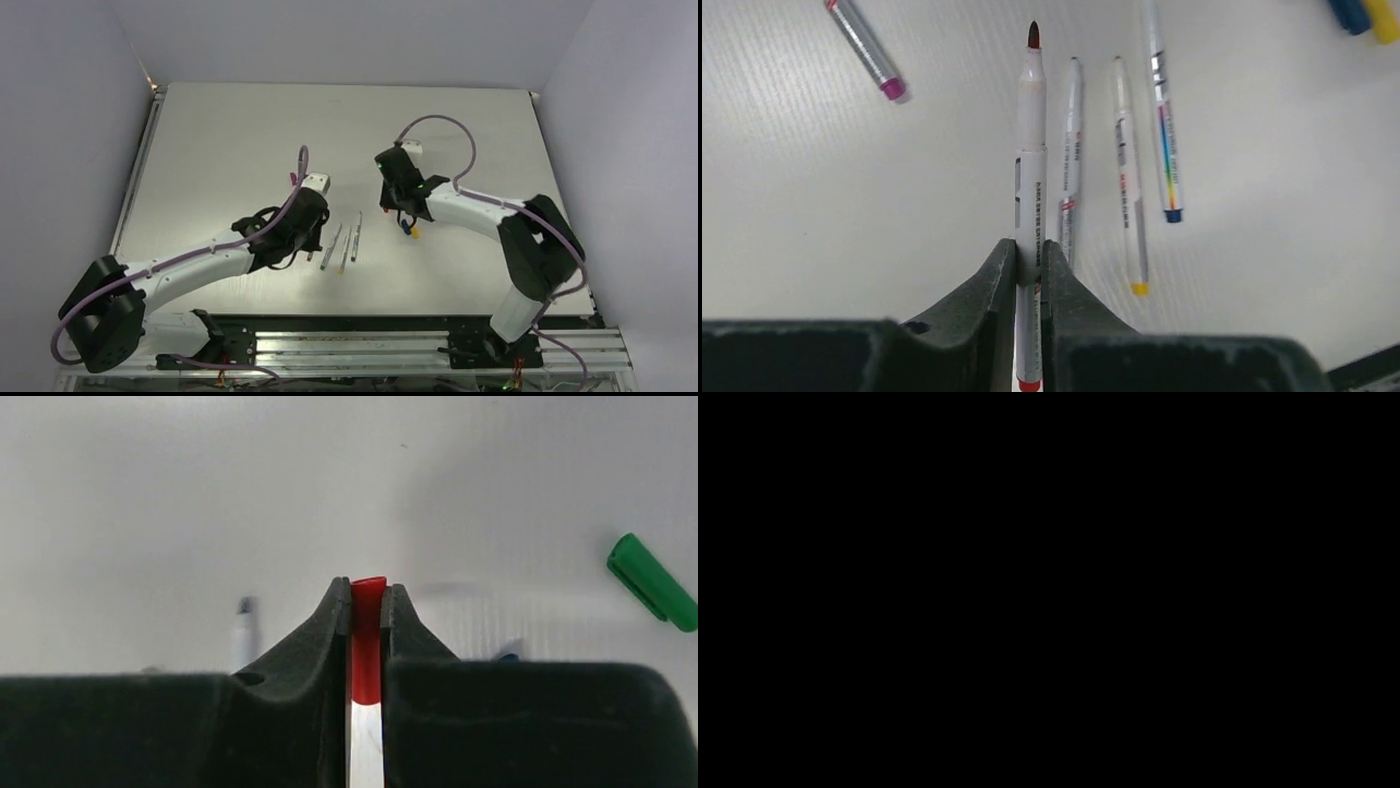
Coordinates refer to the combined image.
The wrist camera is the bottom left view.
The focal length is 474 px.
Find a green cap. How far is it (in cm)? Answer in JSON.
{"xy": [655, 581], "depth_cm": 16.8}
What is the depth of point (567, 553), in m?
0.179
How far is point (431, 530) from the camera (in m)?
0.185
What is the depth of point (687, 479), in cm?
16.9
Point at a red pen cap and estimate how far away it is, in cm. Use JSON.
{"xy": [368, 616], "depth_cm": 14.2}
